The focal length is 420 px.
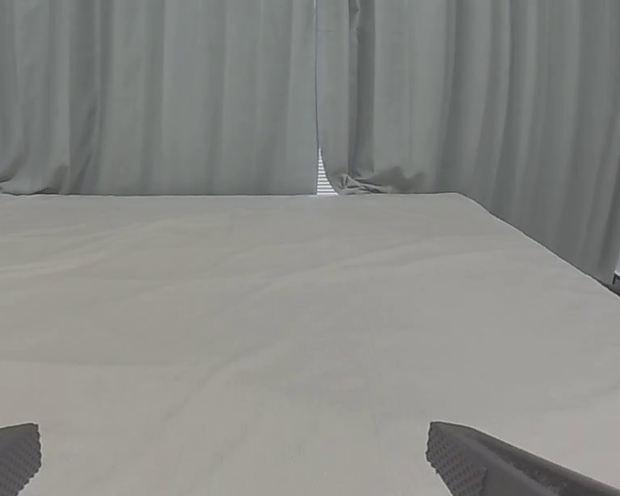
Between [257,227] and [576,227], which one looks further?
[576,227]

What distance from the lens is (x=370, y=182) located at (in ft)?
4.89

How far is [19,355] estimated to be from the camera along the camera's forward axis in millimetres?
514

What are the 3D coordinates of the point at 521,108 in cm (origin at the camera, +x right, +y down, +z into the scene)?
(78.7, -49.1, 143.1)

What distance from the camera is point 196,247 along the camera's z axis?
959 millimetres

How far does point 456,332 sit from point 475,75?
3.603ft

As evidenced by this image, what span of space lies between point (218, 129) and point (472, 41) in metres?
0.95

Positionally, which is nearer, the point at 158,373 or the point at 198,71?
the point at 158,373

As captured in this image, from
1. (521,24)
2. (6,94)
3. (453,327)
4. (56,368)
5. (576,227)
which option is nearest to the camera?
(56,368)

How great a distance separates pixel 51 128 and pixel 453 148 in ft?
4.82

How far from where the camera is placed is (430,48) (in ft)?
4.35

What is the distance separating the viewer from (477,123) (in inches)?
57.90

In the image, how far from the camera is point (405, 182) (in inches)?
59.18

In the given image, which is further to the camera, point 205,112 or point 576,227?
point 576,227

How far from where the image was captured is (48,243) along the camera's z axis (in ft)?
2.97

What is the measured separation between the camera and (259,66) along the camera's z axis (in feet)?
4.27

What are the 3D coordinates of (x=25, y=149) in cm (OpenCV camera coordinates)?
(-102.9, -35.5, 127.0)

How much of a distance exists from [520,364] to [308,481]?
373mm

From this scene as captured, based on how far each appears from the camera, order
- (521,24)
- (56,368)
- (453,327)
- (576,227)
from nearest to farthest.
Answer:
1. (56,368)
2. (453,327)
3. (521,24)
4. (576,227)

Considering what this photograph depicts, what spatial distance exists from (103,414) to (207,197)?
102.5cm

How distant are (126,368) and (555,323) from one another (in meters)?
0.71

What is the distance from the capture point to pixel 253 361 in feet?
1.88

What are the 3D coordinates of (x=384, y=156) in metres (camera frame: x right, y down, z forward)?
(0.267, -0.315, 1.452)
